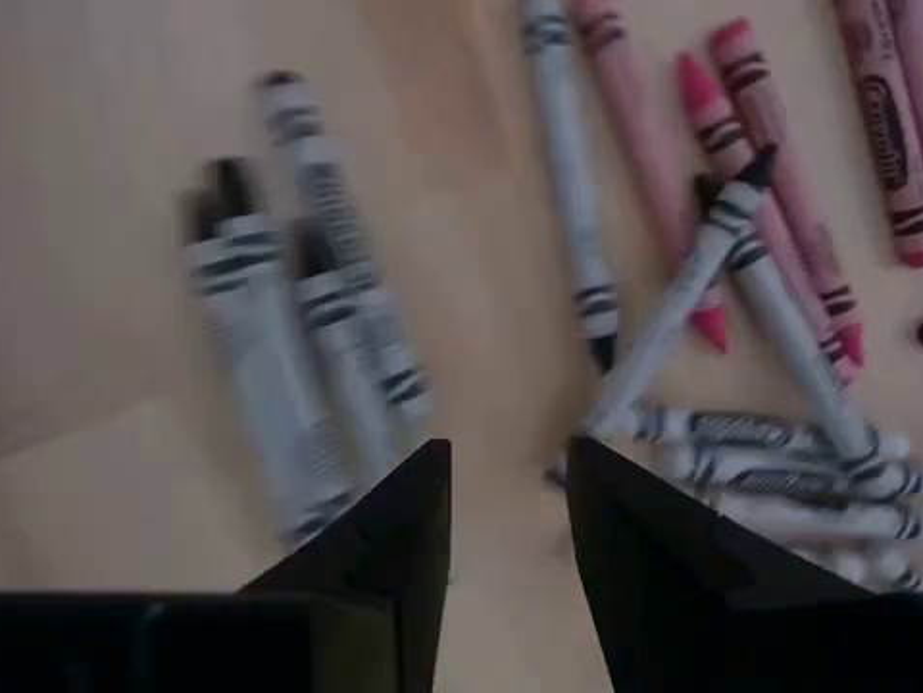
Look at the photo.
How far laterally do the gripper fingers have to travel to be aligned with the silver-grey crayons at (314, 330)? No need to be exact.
0.04 metres left
